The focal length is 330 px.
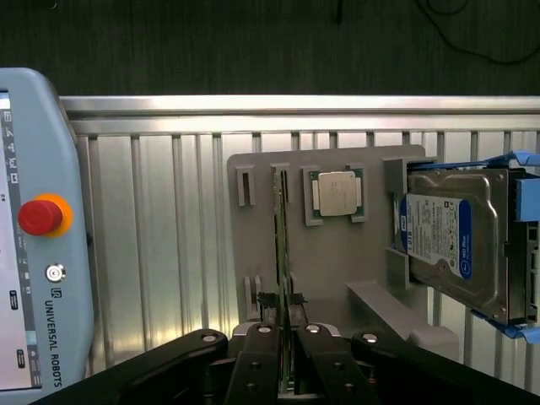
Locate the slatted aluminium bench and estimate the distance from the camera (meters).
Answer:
(160, 236), 0.335 meters

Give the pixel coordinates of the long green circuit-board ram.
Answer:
(281, 228)

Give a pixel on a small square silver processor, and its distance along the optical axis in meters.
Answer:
(337,192), 0.327 meters

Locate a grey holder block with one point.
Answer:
[337, 270]

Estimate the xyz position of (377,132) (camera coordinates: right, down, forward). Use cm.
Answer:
(11.4, -7.7, 34.9)

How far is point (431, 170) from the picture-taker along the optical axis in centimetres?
27.6

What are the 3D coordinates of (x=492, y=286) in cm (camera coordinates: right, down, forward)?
(14.6, 5.3, 21.6)

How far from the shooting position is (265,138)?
33.7 centimetres

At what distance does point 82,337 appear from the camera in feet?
0.95

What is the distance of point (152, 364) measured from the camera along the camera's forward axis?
8.6cm

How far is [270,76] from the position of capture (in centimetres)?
116.1

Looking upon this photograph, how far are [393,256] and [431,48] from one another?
119.2 cm

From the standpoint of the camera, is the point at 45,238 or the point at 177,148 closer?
the point at 45,238

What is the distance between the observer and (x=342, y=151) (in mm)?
340

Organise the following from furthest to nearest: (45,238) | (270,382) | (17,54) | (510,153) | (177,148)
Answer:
(17,54) → (177,148) → (45,238) → (510,153) → (270,382)

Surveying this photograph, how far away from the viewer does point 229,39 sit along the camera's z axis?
1139mm

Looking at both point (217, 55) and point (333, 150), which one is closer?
point (333, 150)

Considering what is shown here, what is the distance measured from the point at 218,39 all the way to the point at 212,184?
97.8 centimetres

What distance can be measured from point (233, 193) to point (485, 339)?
0.34 meters

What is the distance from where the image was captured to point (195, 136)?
33.1 cm

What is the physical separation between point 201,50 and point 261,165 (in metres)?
0.96

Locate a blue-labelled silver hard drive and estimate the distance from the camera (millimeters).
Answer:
[447,245], 258 millimeters
